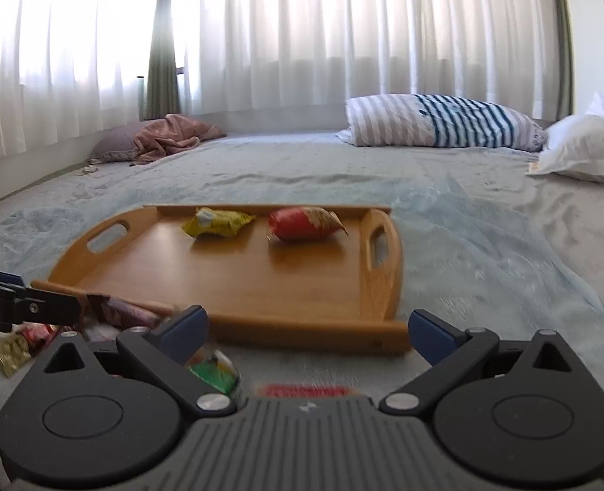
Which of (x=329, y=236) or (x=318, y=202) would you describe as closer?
(x=329, y=236)

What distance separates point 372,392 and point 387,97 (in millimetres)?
1321

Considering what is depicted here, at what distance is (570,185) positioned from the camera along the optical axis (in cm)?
60.1

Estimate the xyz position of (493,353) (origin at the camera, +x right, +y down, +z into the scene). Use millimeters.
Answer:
(53, 31, 76)

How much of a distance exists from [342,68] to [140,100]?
1.088 meters

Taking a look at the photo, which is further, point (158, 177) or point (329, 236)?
point (158, 177)

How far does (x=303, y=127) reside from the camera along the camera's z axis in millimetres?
1657

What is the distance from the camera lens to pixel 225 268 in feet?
1.044

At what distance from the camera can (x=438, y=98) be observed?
4.155 feet

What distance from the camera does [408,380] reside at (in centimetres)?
18.3

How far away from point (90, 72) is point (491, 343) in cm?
161.0

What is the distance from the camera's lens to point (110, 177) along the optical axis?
88.5 cm

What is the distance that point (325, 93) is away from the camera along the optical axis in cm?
155.5

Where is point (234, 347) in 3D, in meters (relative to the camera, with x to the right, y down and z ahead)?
(-0.048, 0.074, 0.222)

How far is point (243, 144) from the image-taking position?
1.265 m

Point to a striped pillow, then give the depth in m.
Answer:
[443,121], 1.113 m

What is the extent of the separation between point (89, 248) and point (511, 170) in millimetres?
996

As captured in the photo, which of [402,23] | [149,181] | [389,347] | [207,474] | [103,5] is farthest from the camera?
[402,23]
